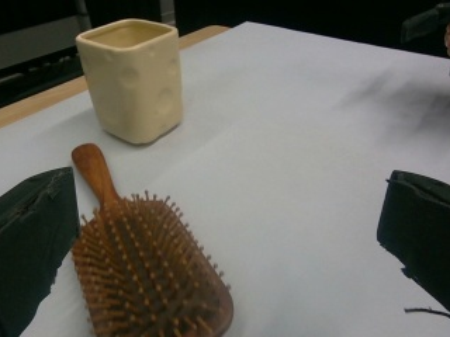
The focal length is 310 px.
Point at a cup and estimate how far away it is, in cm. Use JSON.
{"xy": [128, 49], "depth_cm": 27.2}
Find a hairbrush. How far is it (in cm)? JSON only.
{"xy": [156, 294], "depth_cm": 17.5}
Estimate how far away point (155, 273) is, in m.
0.185
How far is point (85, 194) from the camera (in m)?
0.291
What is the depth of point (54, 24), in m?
1.562
